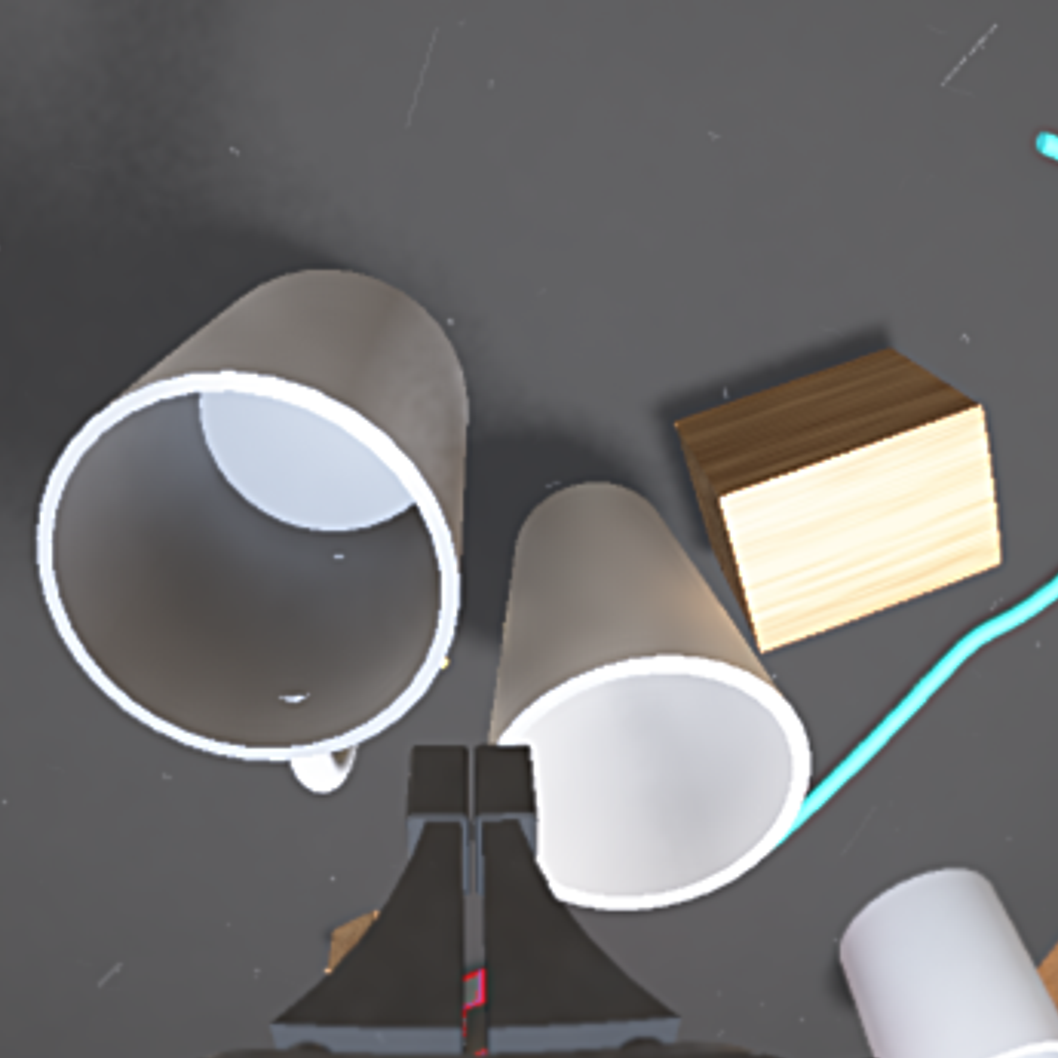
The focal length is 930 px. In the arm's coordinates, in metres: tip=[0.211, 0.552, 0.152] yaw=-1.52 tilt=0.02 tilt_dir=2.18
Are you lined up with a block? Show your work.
Block: at (841, 492)
Going straight down, the gripper lands at: (476, 491)
Gap right in the image ≈ 0.090 m
Gap up in the image ≈ 0.023 m
Image right, in the arm's axes = (cos(yaw), sin(yaw)) = (cos(-1.52), sin(-1.52)) = (0.051, -0.999)
Image up, in the arm's axes = (-sin(yaw), cos(yaw)) = (0.999, 0.051)
Move = gap right × image right + gap up × image up = 0.090 × (0.051, -0.999) + 0.023 × (0.999, 0.051) = (0.028, -0.089) m
Target = tip + move = (0.211, 0.552) + (0.028, -0.089) = (0.239, 0.463) m
Length of the move = √(0.028² + (-0.089)²) = 0.093 m
Lined up (within 0.02 m)? 0.093 ≥ 0.02, so no
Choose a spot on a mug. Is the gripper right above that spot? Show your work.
Mug: at (271, 525)
Going straight down, the gripper lands at: (476, 491)
Gap right in the image ≈ -0.061 m
Gap up in the image ≈ -0.006 m
Image right, in the arm's axes = (cos(yaw), sin(yaw)) = (cos(-1.52), sin(-1.52)) = (0.051, -0.999)
Image up, in the arm's axes = (-sin(yaw), cos(yaw)) = (0.999, 0.051)
Move = gap right × image right + gap up × image up = -0.061 × (0.051, -0.999) + (-0.006) × (0.999, 0.051) = (-0.009, 0.061) m
Target = tip + move = (0.211, 0.552) + (-0.009, 0.061) = (0.202, 0.613) m
Length of the move = √((-0.009)² + 0.061²) = 0.062 m
Lined up (within 0.02 m)? 0.062 ≥ 0.02, so no
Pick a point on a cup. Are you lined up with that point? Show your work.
Cup: at (645, 743)
Going straight down, the gripper lands at: (476, 491)
Gap right in the image ≈ 0.046 m
Gap up in the image ≈ -0.047 m
Image right, in the arm's axes = (cos(yaw), sin(yaw)) = (cos(-1.52), sin(-1.52)) = (0.051, -0.999)
Image up, in the arm's axes = (-sin(yaw), cos(yaw)) = (0.999, 0.051)
Move = gap right × image right + gap up × image up = 0.046 × (0.051, -0.999) + (-0.047) × (0.999, 0.051) = (-0.045, -0.048) m
Target = tip + move = (0.211, 0.552) + (-0.045, -0.048) = (0.166, 0.504) m
Length of the move = √((-0.045)² + (-0.048)²) = 0.066 m
Lined up (within 0.02 m)? 0.066 ≥ 0.02, so no
